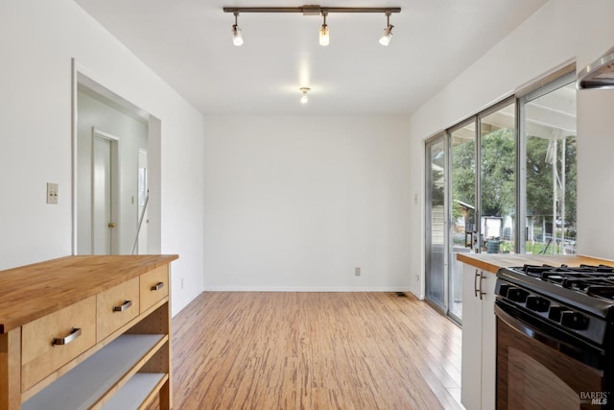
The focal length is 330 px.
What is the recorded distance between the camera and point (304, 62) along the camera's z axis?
119 inches

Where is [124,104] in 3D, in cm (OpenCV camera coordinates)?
(-161, -89, 288)

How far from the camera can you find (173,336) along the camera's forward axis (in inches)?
124

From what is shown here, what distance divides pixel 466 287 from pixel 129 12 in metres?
2.79

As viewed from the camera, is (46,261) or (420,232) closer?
(46,261)

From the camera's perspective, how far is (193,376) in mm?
2414

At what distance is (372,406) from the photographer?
2062 millimetres

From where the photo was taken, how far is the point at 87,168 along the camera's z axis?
12.8 ft

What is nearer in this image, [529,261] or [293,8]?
[529,261]

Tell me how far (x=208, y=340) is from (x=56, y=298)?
221 cm

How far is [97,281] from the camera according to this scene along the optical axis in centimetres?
132

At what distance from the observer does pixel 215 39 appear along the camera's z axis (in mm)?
2564

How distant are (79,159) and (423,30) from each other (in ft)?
12.4

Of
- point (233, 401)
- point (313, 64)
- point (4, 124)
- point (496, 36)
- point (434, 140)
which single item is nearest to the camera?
point (4, 124)

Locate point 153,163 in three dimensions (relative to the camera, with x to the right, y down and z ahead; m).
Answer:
(-1.60, -0.43, 3.43)

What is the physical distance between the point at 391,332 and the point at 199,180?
3.19 m

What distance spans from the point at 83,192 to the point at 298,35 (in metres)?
3.12

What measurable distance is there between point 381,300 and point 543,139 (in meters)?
2.79

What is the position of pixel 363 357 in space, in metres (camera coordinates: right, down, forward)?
(0.47, 1.27, 2.73)

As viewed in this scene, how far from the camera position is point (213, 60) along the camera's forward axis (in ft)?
9.65

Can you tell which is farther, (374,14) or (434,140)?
(434,140)

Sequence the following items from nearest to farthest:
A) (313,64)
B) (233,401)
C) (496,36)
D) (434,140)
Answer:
1. (233,401)
2. (496,36)
3. (313,64)
4. (434,140)

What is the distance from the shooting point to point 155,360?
1.94 m
